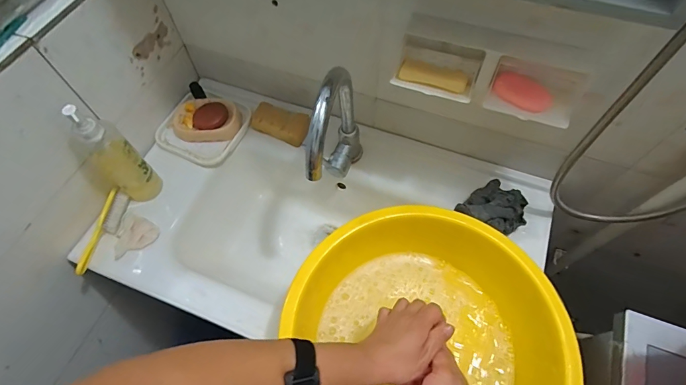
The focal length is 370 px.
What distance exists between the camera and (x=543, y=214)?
701 mm

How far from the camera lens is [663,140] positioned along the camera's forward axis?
0.563 metres

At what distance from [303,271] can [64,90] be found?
46.5 cm

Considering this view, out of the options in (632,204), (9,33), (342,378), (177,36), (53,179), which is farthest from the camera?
(177,36)

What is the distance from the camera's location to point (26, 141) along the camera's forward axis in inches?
21.45

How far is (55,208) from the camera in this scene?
62.9 centimetres

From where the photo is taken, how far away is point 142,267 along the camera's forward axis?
0.689m

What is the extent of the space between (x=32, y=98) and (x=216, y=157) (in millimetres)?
307

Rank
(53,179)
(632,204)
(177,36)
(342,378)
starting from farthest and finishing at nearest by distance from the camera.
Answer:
1. (177,36)
2. (632,204)
3. (53,179)
4. (342,378)

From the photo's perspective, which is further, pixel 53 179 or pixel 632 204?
pixel 632 204

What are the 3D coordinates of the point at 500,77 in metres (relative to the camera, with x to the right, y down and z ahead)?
(0.229, -0.168, 0.539)

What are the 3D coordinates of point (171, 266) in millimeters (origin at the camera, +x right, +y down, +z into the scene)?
(-330, 142, 716)

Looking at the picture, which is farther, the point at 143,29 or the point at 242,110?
the point at 242,110

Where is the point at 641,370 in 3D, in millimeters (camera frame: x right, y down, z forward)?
(418, 249, 519)

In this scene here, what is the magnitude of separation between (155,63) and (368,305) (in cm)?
62.1

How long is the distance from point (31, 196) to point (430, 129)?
694mm

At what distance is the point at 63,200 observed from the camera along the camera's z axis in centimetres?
63.9

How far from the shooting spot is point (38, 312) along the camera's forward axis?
2.160ft

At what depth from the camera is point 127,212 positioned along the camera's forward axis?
0.714 metres

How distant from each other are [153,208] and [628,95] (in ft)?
2.590

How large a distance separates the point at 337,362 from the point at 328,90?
1.026ft

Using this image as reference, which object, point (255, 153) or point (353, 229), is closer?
point (353, 229)

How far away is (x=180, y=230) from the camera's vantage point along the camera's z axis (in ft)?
2.445
